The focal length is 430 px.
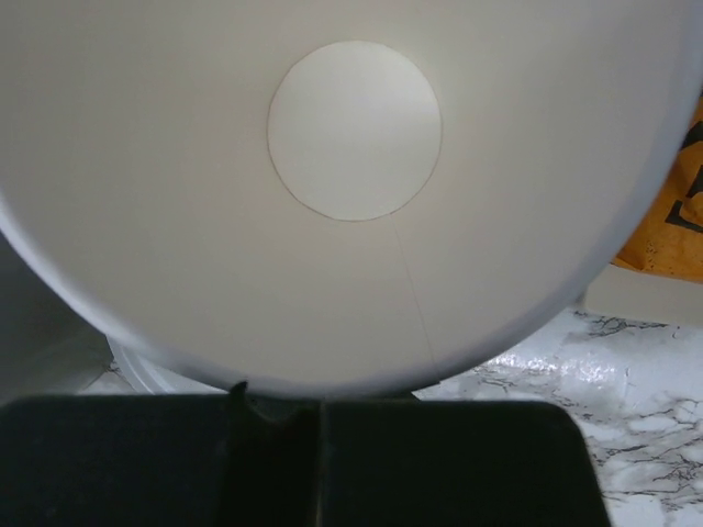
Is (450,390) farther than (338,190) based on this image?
Yes

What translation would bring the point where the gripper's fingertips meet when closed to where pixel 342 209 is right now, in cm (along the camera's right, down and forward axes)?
(0.2, -4.0, 0.1)

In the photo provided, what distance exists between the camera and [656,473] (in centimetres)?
23.1

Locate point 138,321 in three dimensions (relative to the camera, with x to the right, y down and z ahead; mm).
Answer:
(-28, 7, 56)

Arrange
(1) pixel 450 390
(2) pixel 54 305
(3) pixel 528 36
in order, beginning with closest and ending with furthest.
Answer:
(3) pixel 528 36 → (2) pixel 54 305 → (1) pixel 450 390

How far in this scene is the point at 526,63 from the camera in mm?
87

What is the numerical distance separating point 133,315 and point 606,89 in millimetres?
72

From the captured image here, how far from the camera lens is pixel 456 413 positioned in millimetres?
33

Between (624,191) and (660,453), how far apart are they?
0.248 meters

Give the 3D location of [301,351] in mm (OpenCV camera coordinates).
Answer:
(-8, 12, 61)

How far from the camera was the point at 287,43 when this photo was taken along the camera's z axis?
0.436ft

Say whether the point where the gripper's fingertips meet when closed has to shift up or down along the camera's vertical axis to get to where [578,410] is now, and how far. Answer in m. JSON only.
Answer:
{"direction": "down", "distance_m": 0.056}

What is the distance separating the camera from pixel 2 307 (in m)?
0.156

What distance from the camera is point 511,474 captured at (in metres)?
0.030

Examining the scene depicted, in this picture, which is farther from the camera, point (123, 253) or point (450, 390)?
point (450, 390)

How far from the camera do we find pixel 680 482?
0.232 metres

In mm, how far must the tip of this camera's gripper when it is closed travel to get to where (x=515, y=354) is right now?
117

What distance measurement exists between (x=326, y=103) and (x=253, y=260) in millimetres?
85

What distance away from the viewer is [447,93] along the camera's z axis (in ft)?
0.431

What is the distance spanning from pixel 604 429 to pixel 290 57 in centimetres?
23.6

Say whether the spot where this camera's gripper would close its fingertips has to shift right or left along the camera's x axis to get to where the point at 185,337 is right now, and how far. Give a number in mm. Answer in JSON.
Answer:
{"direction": "left", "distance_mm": 16}

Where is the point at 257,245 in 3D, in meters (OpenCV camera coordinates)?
(-0.021, -0.005, 0.092)

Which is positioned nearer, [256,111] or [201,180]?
[201,180]

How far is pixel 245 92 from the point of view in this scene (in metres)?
0.127

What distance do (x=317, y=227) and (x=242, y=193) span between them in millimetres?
26

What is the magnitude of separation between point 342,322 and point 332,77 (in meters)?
0.107

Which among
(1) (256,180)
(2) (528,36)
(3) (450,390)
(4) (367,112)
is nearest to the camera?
(2) (528,36)
